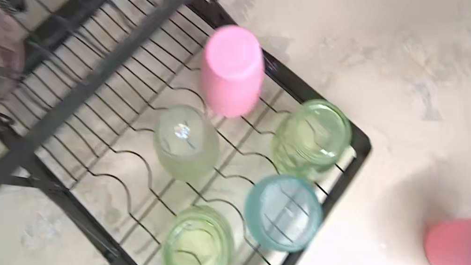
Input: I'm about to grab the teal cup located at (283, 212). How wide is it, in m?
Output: 0.070
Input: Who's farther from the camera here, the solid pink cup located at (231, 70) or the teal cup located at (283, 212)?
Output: solid pink cup
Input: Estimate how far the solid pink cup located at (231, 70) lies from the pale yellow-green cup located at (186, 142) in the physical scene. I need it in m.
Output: 0.081
